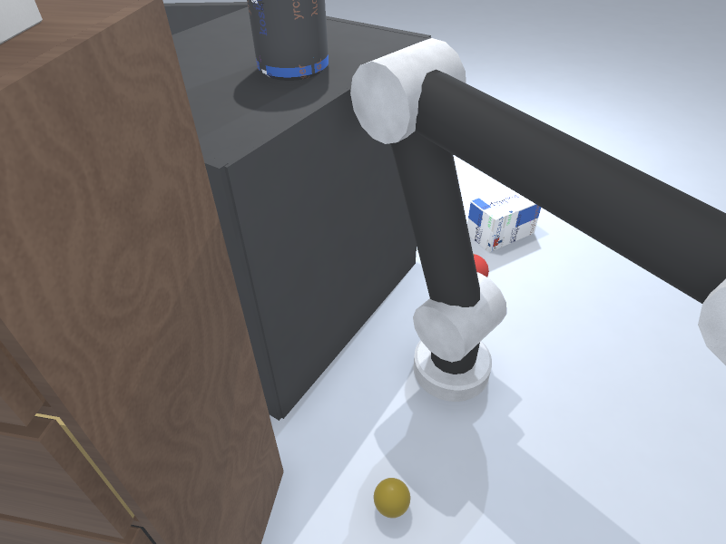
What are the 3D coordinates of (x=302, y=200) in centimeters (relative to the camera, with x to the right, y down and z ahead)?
(-6.4, -7.6, 54.3)

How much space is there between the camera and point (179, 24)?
80.3cm

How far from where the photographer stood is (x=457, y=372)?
697 millimetres

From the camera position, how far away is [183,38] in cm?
67.1

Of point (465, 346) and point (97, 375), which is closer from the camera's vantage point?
point (97, 375)

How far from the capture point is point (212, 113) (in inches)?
19.88

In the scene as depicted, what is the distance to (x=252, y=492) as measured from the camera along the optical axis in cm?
52.5

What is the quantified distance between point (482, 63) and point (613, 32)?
58.0 cm

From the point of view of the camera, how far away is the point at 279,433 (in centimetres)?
67.7

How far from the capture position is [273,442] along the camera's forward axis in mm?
579

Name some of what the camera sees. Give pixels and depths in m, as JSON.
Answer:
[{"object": "box", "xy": [501, 218], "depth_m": 0.897}, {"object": "ball", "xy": [391, 498], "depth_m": 0.571}]

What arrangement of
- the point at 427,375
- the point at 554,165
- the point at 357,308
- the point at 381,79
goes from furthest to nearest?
the point at 357,308, the point at 427,375, the point at 381,79, the point at 554,165

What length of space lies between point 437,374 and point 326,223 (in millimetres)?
265

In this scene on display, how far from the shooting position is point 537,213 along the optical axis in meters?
0.946

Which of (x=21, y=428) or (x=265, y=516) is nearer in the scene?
(x=21, y=428)

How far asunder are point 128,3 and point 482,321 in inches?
19.54

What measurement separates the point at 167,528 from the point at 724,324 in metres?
0.406

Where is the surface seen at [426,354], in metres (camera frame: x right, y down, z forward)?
(0.090, 0.117, 0.727)
